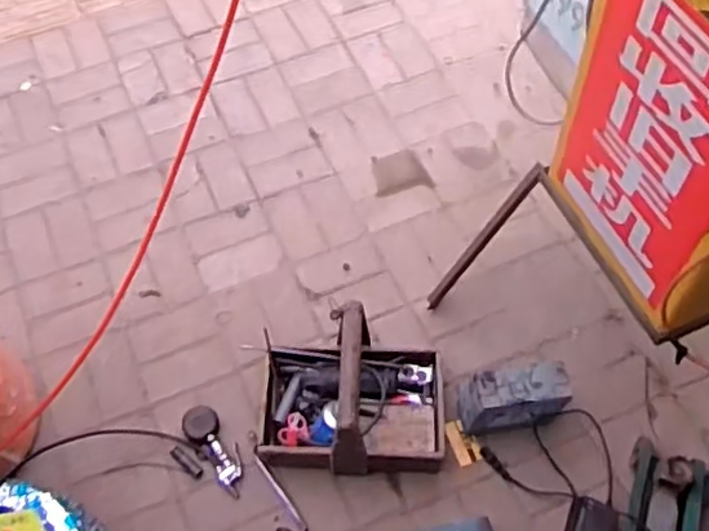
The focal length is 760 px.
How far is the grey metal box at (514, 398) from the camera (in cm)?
149.2
